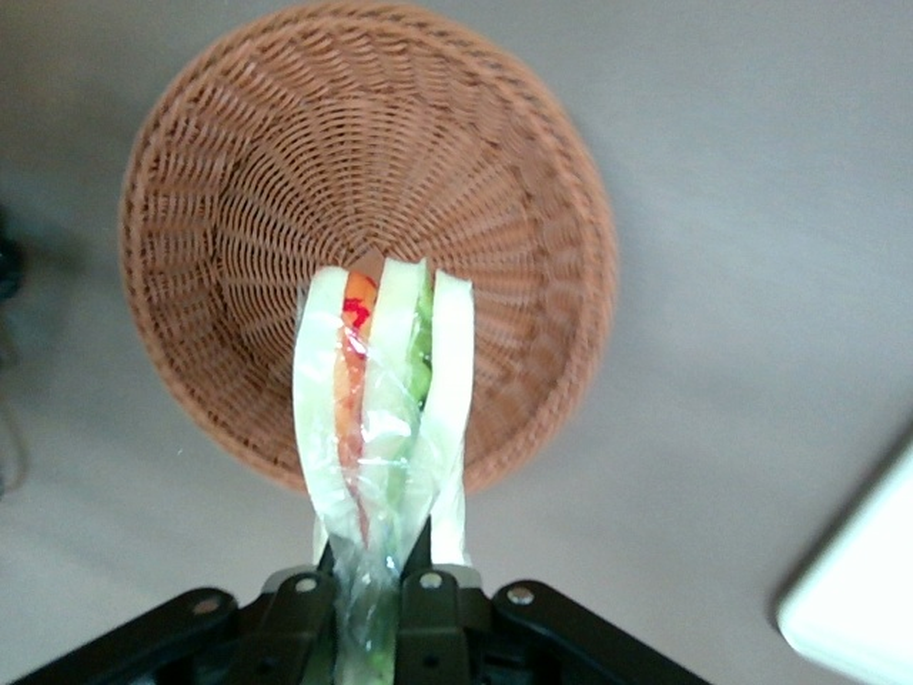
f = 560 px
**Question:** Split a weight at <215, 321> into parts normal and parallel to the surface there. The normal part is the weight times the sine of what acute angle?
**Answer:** 36°

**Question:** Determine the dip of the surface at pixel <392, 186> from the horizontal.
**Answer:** 2°

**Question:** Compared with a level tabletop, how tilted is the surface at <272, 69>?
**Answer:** 63°

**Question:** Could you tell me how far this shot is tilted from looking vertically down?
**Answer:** 18°

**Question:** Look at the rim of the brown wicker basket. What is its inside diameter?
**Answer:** 27.0 cm

